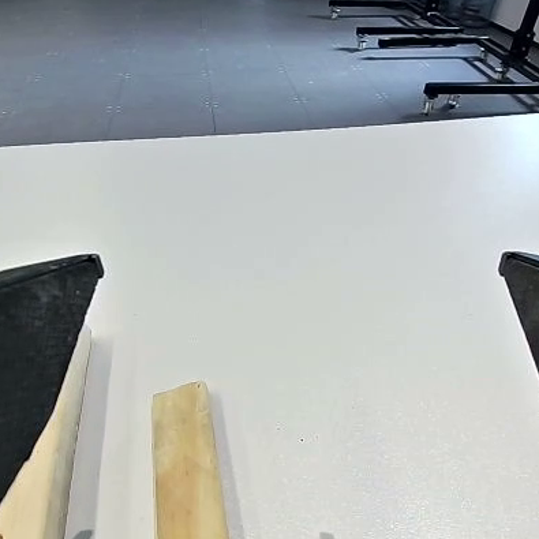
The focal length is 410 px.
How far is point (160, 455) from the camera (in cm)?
18.3
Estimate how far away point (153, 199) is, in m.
0.332
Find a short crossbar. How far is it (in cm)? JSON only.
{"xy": [190, 471], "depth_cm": 17.7}
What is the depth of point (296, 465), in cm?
18.4
